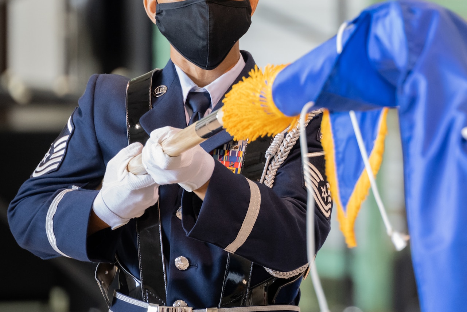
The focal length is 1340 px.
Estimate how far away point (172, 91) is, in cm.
240.5
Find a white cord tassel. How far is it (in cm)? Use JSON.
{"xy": [310, 216], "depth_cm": 189.7}
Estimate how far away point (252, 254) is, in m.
2.209
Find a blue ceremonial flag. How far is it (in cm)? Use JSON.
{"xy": [434, 162], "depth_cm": 183.7}
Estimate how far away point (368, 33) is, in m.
1.962
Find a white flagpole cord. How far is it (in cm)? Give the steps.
Position in the image: (365, 159)
Edge pixels: (339, 28), (398, 249)
Size in the image = sqrt((398 - 339)^2 + (249 - 28)^2) = 229 px
Physical size ≈ 33.0 cm
Depth = focal length * physical size / size in the image = 1340 * 33.0 / 229 = 193.1 cm
